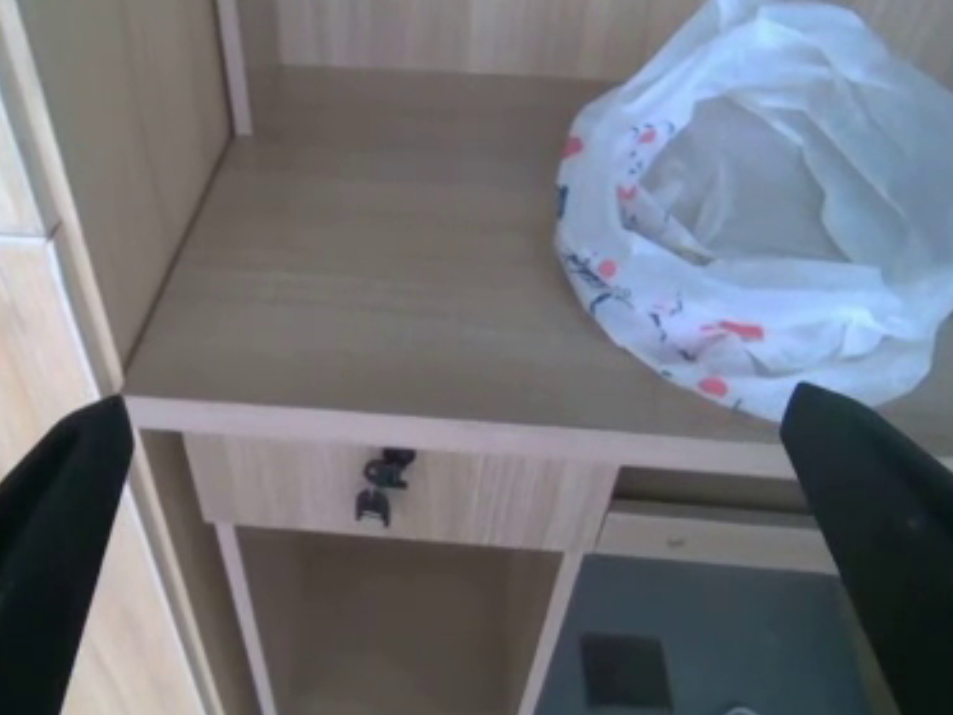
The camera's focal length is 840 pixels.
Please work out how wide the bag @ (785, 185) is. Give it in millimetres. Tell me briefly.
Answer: The bag @ (785, 185) is approximately 263 mm in width.
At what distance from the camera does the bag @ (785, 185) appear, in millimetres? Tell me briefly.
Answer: The distance between the lens and the bag @ (785, 185) is 642 mm.
